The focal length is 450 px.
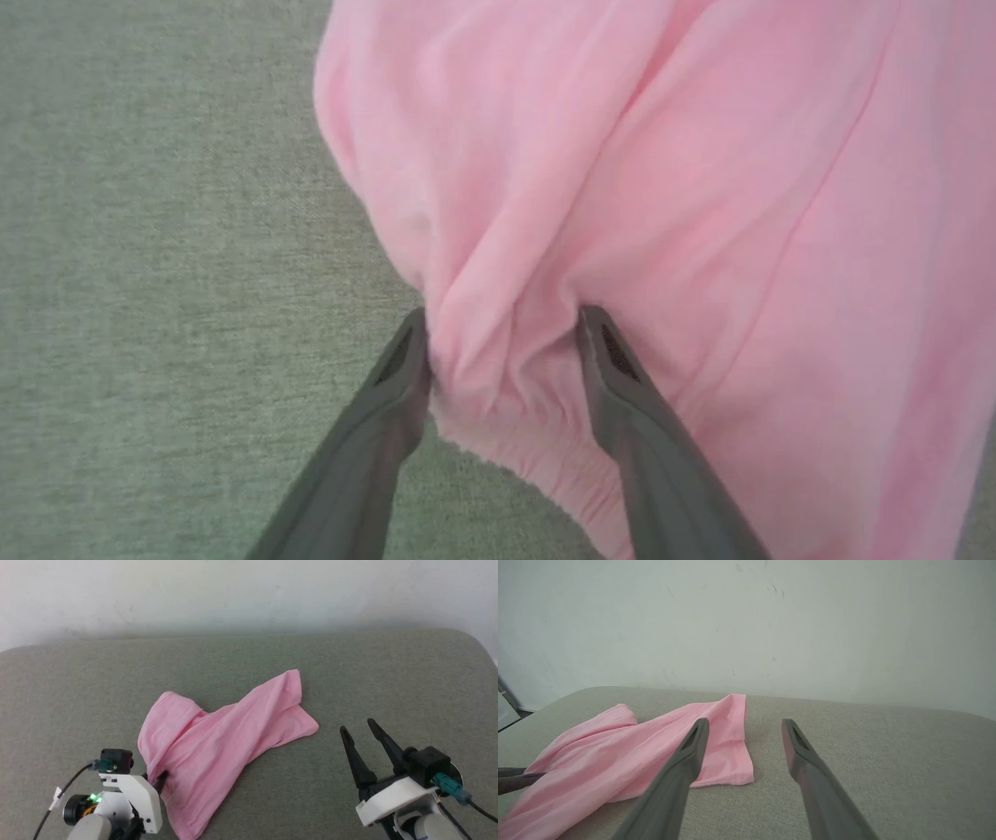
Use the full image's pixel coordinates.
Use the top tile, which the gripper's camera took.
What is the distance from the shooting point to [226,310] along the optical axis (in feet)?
0.389

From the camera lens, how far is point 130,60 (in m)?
0.139

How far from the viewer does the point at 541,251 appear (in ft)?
0.327

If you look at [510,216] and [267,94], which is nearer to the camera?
[510,216]

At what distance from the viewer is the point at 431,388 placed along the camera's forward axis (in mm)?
99

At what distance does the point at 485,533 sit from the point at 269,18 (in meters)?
0.169

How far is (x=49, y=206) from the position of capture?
0.122 meters

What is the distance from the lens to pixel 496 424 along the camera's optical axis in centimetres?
11.0

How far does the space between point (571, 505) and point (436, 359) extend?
52 millimetres

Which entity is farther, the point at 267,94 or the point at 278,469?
the point at 267,94

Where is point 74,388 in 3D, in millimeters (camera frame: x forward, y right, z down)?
(109, -102, 26)

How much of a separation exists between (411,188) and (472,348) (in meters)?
0.041

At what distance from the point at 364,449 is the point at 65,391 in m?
0.091

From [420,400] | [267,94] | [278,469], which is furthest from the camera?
[267,94]

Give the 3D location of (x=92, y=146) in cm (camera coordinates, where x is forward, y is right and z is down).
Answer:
(12.8, -11.3, -3.7)

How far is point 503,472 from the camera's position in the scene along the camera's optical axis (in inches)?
4.58

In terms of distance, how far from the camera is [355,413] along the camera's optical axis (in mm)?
77

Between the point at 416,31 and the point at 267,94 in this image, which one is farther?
the point at 267,94

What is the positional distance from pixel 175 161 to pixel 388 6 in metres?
0.073

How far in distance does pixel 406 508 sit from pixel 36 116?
0.499 ft

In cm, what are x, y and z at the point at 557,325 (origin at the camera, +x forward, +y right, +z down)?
(10.8, 1.4, 1.1)

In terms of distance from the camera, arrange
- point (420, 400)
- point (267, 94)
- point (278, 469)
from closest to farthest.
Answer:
1. point (420, 400)
2. point (278, 469)
3. point (267, 94)

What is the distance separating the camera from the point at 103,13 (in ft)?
0.472
